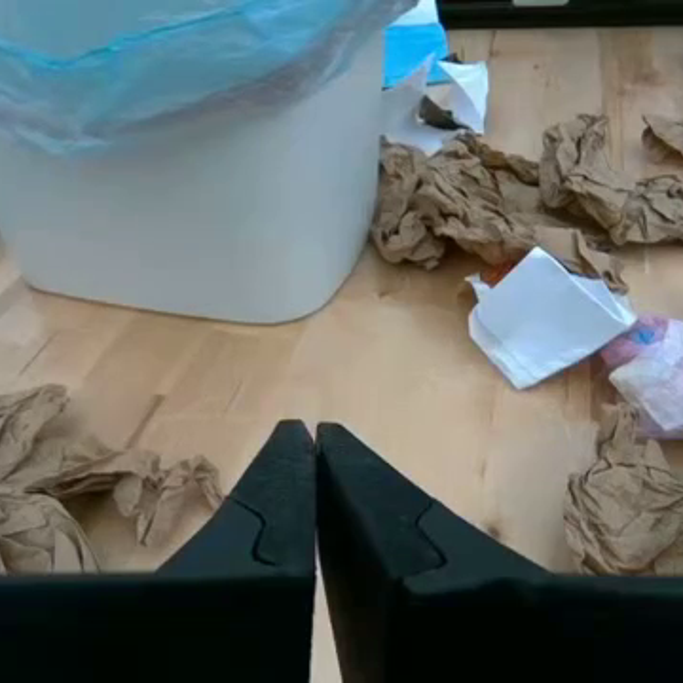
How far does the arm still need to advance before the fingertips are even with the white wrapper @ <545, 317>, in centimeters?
13.6 cm ahead.
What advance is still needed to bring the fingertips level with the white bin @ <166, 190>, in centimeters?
About 16.7 cm.
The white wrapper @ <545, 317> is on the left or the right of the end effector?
My answer: right.
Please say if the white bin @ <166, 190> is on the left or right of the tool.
I'd say left.
